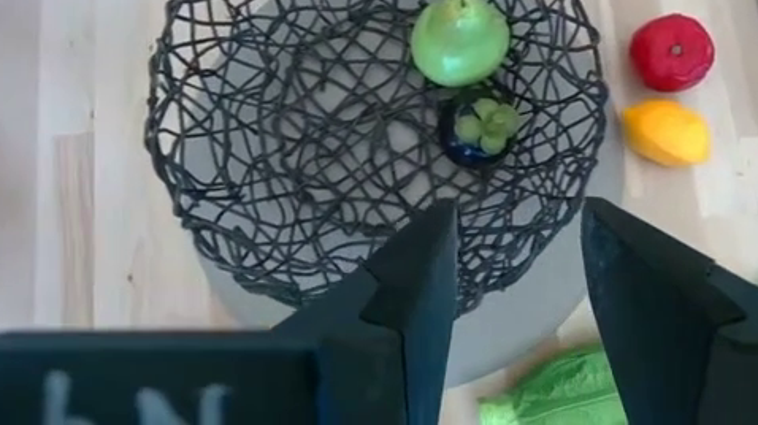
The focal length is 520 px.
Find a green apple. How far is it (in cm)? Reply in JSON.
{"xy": [462, 27], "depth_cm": 37.5}
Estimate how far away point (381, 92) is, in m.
0.460
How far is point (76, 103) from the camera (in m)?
0.450
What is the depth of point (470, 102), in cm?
41.0
